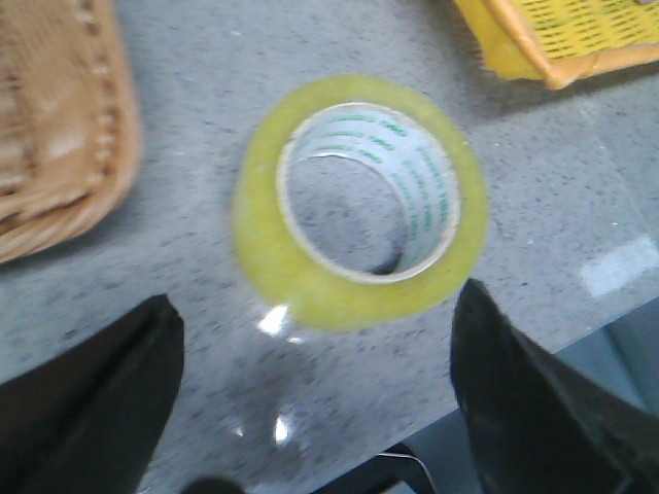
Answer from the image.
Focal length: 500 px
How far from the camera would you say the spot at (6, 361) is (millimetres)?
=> 198
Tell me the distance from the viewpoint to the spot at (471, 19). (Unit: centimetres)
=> 28.3
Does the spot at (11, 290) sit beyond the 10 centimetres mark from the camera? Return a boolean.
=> True
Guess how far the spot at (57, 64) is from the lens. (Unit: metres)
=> 0.197
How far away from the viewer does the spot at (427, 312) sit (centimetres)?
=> 25.5
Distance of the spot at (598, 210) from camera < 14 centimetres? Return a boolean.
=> False
